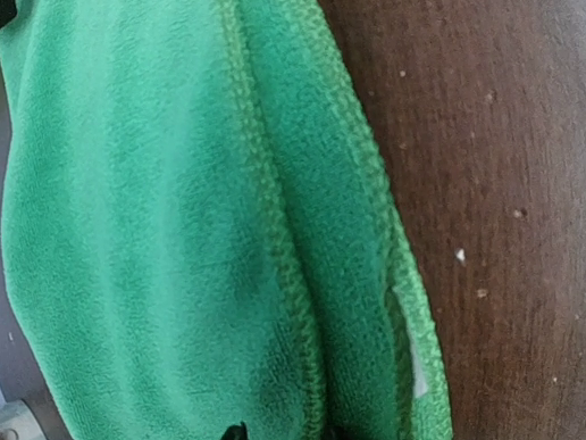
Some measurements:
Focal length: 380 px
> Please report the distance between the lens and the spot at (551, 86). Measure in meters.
0.064m.
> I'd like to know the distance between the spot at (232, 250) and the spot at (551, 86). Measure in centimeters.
8.4cm.
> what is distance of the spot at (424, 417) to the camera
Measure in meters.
0.081m.
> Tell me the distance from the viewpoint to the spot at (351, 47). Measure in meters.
0.086m.
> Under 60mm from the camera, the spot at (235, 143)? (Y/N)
N.
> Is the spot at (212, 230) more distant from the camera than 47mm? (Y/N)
Y.
